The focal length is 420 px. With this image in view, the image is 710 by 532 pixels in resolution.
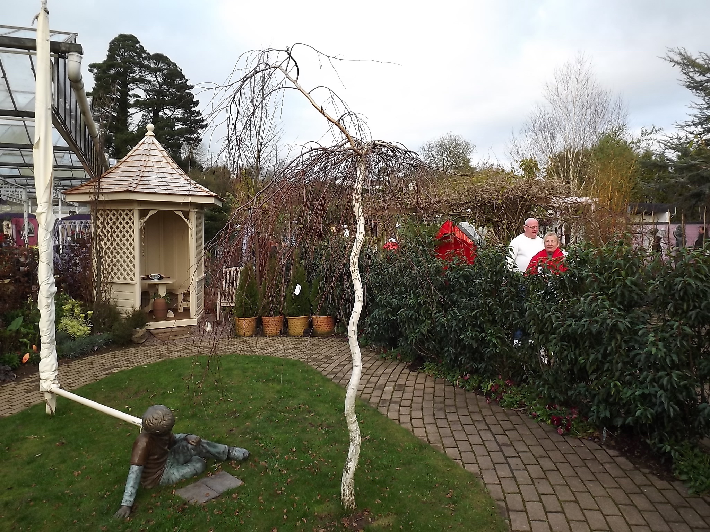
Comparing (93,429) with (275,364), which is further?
(275,364)

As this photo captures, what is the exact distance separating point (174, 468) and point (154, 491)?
212 mm

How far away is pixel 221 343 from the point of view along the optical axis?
8.02 m

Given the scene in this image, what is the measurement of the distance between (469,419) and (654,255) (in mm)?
2317

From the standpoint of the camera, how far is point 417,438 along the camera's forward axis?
408 centimetres

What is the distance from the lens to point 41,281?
4.51 meters

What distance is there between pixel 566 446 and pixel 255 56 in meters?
4.04

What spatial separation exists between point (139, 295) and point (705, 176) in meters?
22.0

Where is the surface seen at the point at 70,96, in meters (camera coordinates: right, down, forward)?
(-5.10, -3.03, 7.54)

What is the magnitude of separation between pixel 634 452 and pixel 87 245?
958 cm

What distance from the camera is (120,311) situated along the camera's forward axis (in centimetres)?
857

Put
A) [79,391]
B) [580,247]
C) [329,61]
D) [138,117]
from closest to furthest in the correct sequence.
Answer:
[329,61]
[580,247]
[79,391]
[138,117]

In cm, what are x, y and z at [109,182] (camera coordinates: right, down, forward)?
(-508, -173, 870)

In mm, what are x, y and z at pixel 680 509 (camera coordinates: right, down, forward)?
(2224, 1667, 2881)

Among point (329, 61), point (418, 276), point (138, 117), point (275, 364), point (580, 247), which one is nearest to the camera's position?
point (329, 61)

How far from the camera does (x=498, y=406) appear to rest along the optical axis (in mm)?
4699

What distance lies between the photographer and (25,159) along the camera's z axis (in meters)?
11.0

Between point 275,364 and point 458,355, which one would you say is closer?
point 458,355

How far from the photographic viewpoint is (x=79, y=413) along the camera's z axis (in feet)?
15.5

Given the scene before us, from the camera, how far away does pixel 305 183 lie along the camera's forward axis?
2.66 metres

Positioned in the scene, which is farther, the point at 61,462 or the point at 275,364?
the point at 275,364

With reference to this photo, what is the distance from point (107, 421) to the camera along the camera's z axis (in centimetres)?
451

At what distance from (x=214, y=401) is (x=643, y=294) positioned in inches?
179
